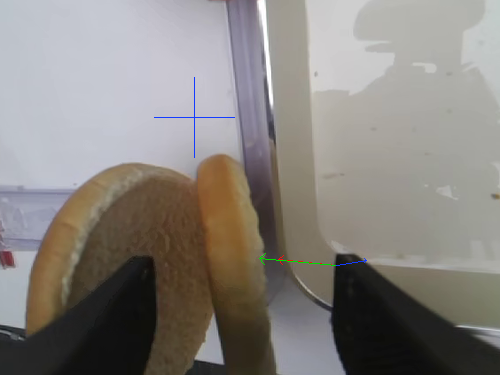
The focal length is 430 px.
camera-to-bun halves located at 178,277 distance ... 17cm.
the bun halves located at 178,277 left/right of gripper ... Left.
